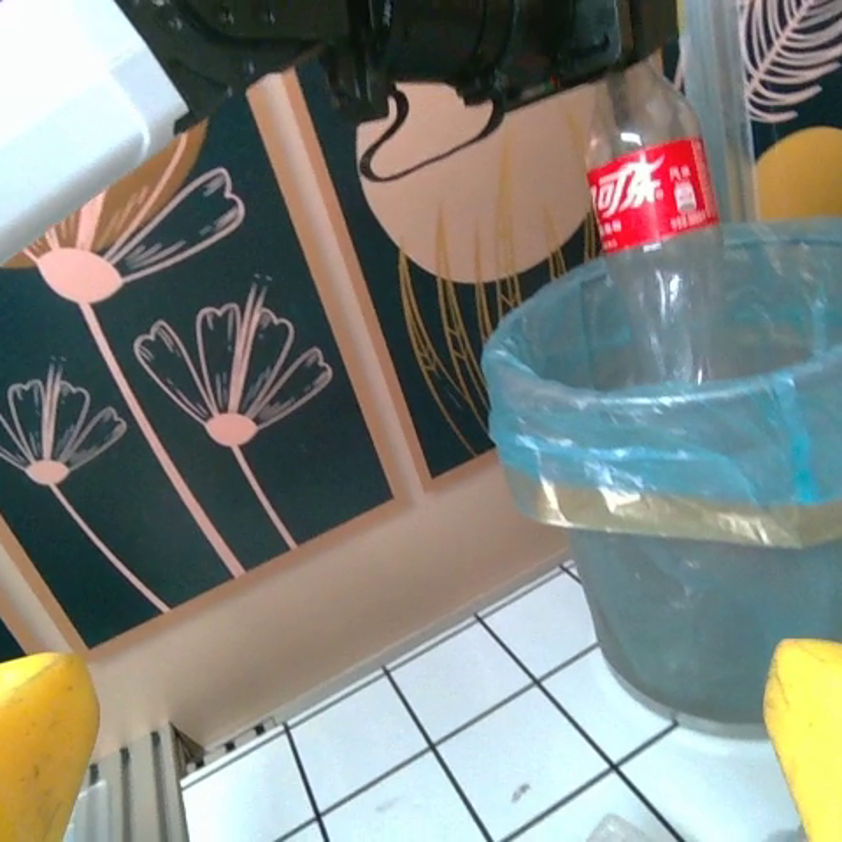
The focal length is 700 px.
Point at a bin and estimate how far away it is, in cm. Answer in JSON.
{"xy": [728, 509], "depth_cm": 35.8}
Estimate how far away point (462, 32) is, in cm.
27.5
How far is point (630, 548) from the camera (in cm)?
41.6
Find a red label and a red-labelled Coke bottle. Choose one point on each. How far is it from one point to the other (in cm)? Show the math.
Red label: at (653, 193), depth ≈ 35.1 cm
Red-labelled Coke bottle: at (646, 156), depth ≈ 34.7 cm
Difference in the image plane ≈ 1.8 cm
Depth difference = 35.1 − 34.7 = 0.4 cm
Straight-line distance = √(difference in the image plane² + depth difference²) = √(1.8² + 0.4²) = 1.8 cm
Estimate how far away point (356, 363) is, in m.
0.632
